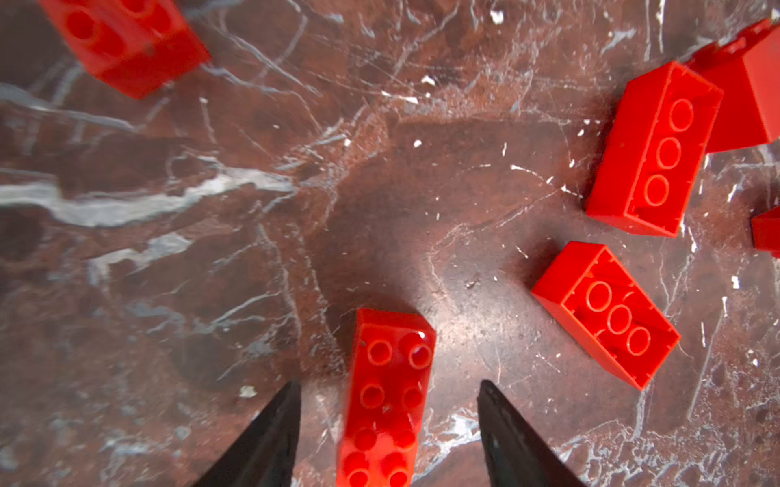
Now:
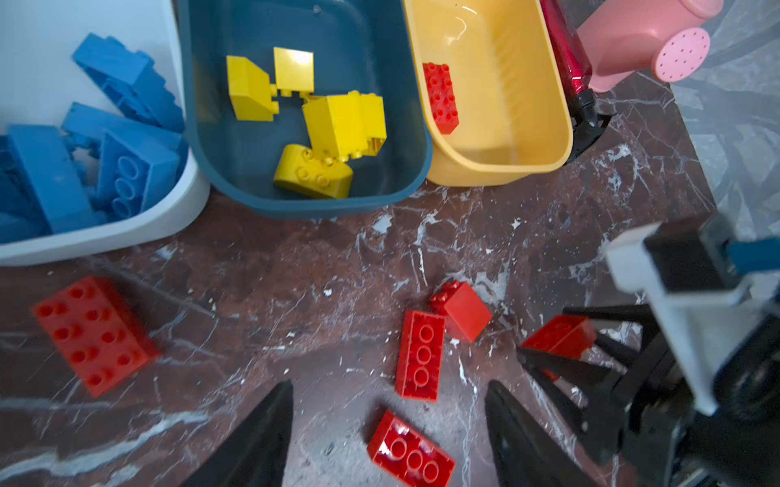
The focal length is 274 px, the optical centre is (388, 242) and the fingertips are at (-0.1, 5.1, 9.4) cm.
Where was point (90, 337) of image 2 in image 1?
out of view
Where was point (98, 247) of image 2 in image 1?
out of view
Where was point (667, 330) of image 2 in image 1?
out of view
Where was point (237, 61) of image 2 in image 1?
out of view
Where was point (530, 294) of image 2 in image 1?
out of view
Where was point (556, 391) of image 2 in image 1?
out of view
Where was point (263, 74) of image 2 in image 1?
out of view
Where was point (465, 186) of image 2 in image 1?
out of view
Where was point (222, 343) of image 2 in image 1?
[314, 66]
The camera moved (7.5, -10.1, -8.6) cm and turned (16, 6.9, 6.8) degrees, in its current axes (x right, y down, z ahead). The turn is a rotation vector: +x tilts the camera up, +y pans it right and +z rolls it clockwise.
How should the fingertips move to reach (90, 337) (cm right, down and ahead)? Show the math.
In image 1: out of view, so can't triangulate
Estimated depth: about 16.9 cm
Right of the camera: about -18.4 cm
Down from the camera: about 5.5 cm
From the fingertips = (right, down, depth) - fingertips = (-18.4, 5.5, 16.9) - (-0.1, 5.1, 9.4) = (-18.3, 0.4, 7.5) cm
Is that point where the fingertips would close? no
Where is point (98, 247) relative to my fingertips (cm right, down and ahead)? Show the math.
In image 1: out of view, so can't triangulate
Estimated depth: about 17.0 cm
Right of the camera = (x - centre x) * depth / focal length = (98 - 388) * 17.0 / 274 = -18.0 cm
Down from the camera = (y - centre y) * depth / focal length = (247 - 242) * 17.0 / 274 = 0.3 cm
From the fingertips = (right, down, depth) - fingertips = (-18.0, 0.3, 17.0) - (-0.1, 5.1, 9.4) = (-17.9, -4.8, 7.6) cm
Is that point where the fingertips would close? no
